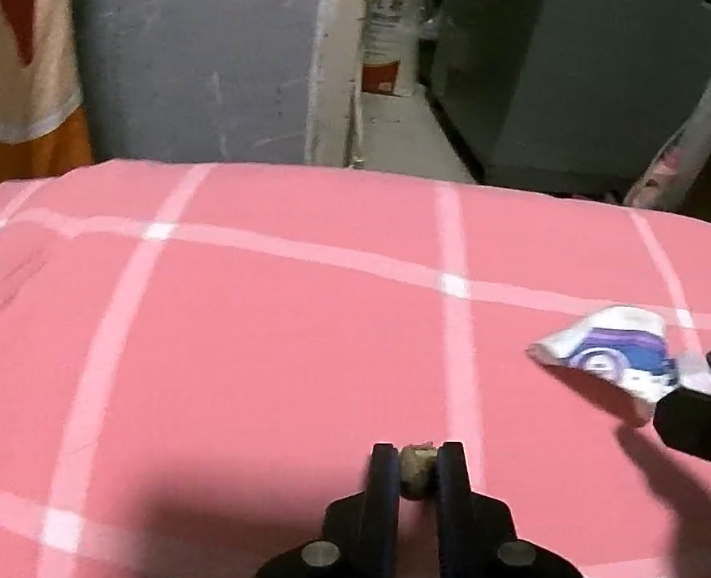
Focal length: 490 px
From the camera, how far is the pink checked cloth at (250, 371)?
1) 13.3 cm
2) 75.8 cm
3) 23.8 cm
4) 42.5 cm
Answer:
1)
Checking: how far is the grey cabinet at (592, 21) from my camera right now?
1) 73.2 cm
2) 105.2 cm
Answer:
1)
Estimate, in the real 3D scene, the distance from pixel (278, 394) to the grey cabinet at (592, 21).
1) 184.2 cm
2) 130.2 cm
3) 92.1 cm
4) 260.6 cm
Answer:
3)
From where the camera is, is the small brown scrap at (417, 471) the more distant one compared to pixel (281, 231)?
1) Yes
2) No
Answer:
2)
